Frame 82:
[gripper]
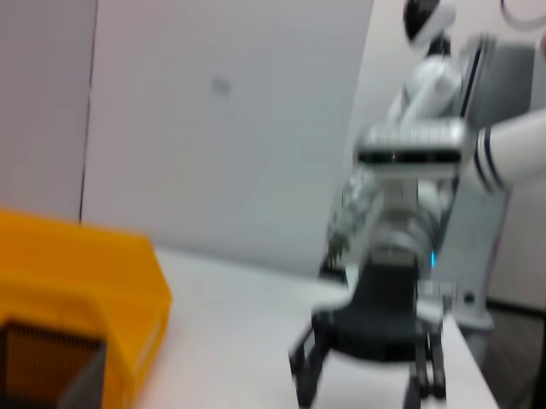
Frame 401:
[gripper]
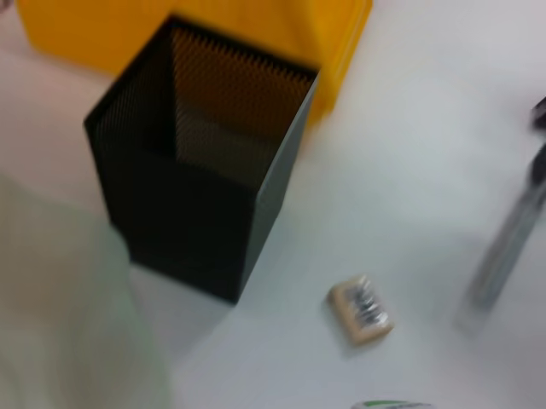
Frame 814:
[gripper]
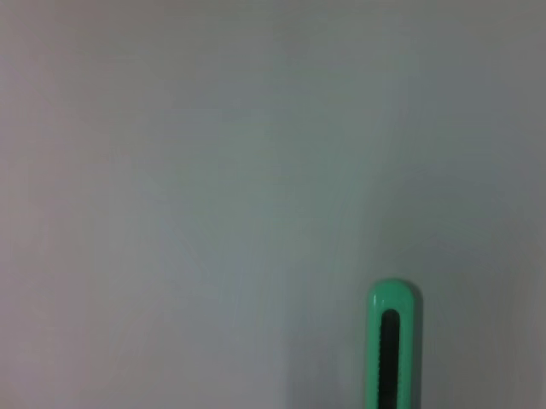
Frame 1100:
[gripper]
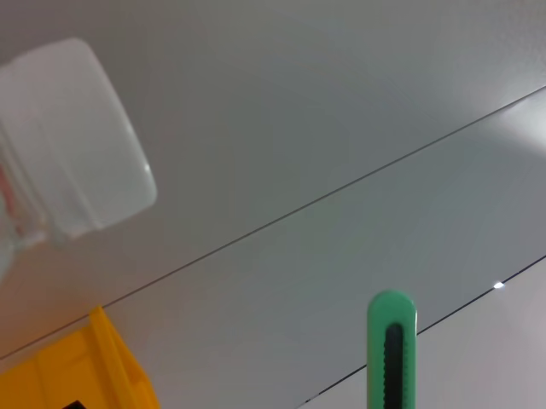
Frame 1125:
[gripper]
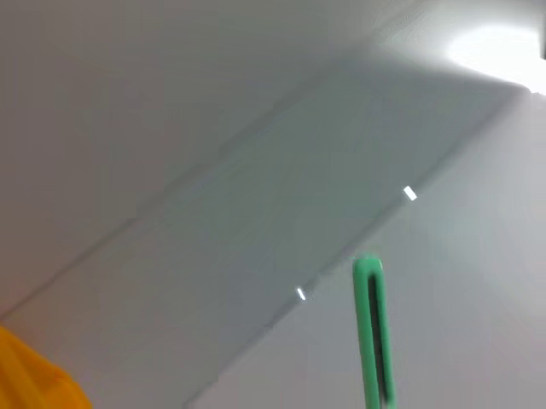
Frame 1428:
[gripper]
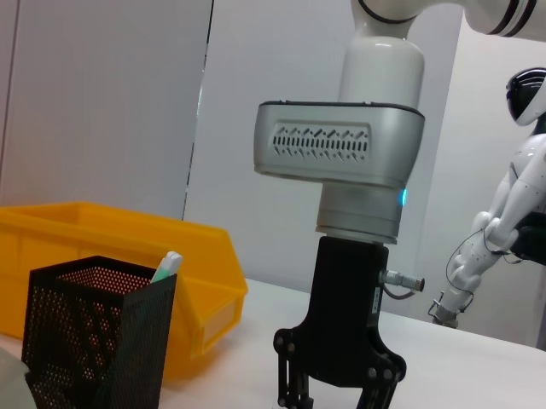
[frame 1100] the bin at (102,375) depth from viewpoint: 39 centimeters
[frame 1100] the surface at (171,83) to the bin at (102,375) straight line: 22 centimeters
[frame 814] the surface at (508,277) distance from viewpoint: 18 centimeters
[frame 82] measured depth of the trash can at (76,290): 39 centimeters
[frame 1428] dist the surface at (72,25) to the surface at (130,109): 15 centimeters
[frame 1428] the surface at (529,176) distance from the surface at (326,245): 161 centimeters
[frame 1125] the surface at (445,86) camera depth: 80 centimeters
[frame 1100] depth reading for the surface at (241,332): 62 centimeters
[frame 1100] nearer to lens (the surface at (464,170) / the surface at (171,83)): the surface at (171,83)
